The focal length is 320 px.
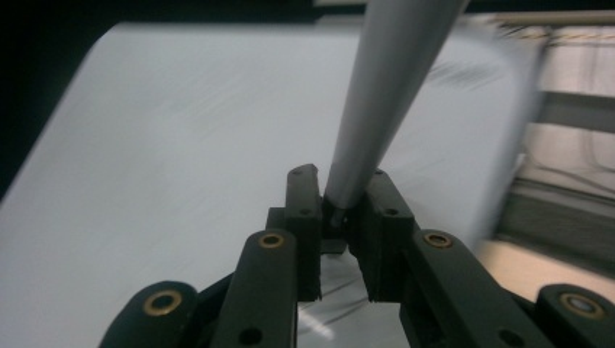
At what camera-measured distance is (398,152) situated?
124 millimetres

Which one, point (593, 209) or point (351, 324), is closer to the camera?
point (351, 324)

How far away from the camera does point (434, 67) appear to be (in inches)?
5.10

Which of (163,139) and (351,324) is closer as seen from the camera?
(351,324)

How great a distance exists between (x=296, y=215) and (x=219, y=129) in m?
0.119

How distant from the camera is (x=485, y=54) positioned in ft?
0.396

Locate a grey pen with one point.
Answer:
(392,93)

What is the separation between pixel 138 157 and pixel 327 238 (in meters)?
0.170

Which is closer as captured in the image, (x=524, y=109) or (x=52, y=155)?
(x=524, y=109)

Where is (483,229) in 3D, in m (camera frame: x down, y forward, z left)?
(0.018, 0.102, -0.058)

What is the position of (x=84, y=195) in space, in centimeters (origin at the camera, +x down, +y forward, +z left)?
(1.5, 23.3, 16.5)

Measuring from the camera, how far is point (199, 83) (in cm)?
20.8

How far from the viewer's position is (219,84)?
19.6 centimetres

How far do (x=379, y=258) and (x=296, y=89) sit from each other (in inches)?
4.32

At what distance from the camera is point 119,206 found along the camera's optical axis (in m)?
0.206

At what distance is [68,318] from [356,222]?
20.3cm

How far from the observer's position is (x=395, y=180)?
0.122m

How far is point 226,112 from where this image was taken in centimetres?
18.4
